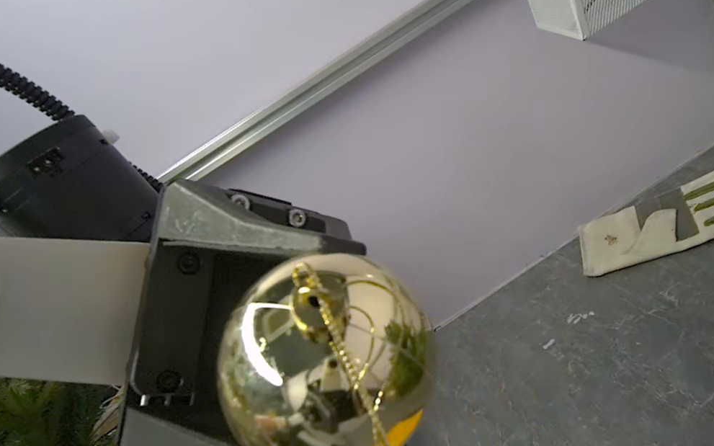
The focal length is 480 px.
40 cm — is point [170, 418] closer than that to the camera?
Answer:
Yes.
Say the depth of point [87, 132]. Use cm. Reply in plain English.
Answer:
From the viewpoint of this photo, point [87, 132] is 27.0 cm away.
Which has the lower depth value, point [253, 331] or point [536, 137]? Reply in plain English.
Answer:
When point [253, 331] and point [536, 137] are compared by distance to the camera, the closer is point [253, 331].
